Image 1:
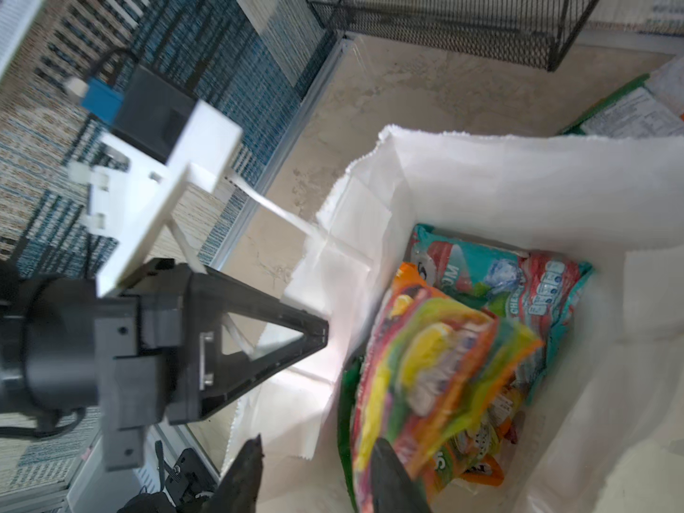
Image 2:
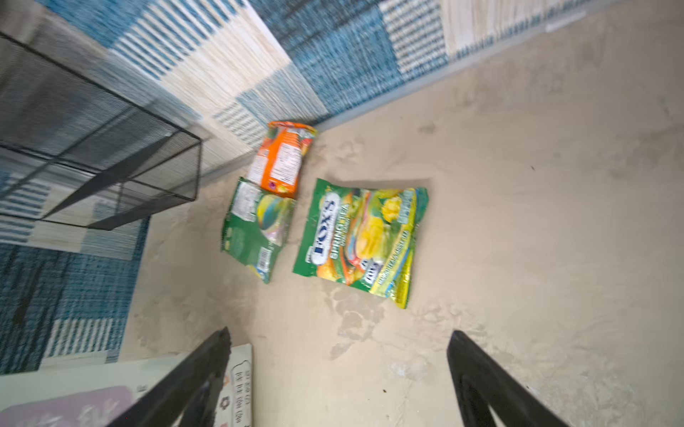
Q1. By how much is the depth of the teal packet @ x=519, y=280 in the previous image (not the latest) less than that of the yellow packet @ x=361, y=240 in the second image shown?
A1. 6.1 centimetres

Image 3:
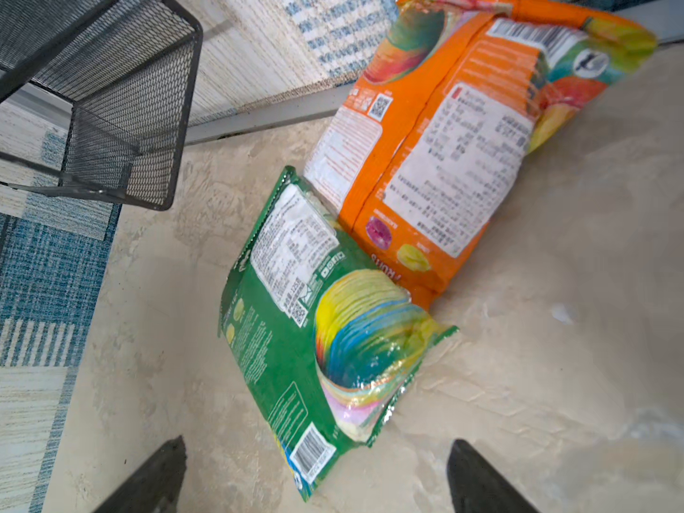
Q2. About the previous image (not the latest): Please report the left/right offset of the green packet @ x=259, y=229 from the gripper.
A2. left by 12.7 centimetres

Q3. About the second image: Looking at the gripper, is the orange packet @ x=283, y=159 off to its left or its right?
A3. left

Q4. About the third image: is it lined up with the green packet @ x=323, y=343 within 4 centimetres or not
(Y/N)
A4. Y

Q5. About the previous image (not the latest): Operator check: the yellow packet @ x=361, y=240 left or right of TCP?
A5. right

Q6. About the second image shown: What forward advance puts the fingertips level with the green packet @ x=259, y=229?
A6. roughly 28.2 centimetres

